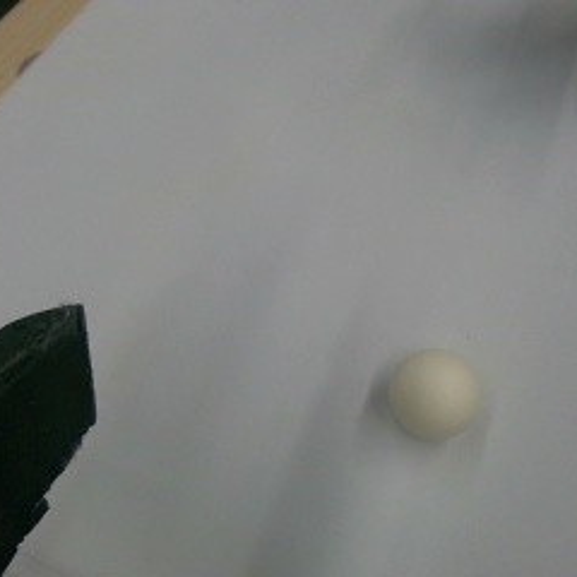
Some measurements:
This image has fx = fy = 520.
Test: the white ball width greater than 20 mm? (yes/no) yes
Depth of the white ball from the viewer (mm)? Close to 223 mm.
